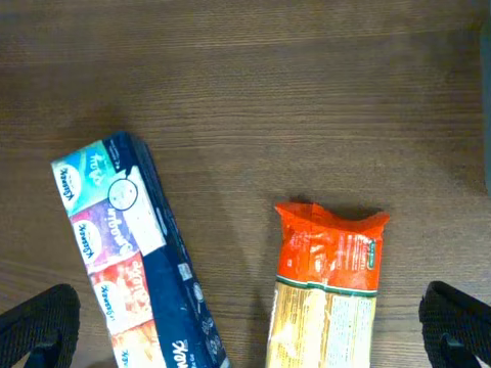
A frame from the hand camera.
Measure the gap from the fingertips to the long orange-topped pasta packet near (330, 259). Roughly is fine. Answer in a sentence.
The fingertips are 7 inches from the long orange-topped pasta packet near (330, 259).
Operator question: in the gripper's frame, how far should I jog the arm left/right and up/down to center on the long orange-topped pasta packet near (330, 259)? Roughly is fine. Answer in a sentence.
The alignment correction needed for the long orange-topped pasta packet near (330, 259) in the gripper's frame is 2 inches to the right and 4 inches down.
